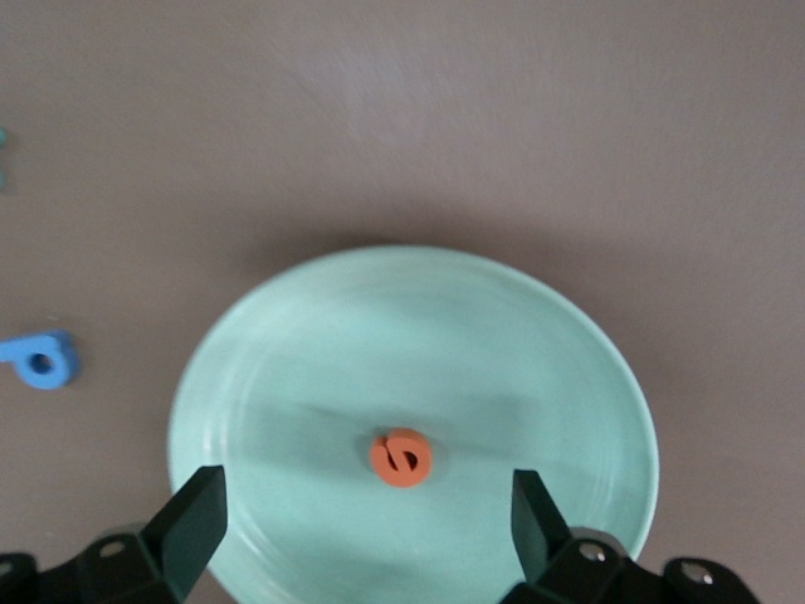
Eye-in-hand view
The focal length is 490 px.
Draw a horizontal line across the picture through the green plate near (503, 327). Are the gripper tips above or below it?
below
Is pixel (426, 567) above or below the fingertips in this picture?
below
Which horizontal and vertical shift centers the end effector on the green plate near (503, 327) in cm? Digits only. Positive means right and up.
5.1, 4.6
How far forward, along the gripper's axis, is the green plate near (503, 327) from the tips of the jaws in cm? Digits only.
3.8
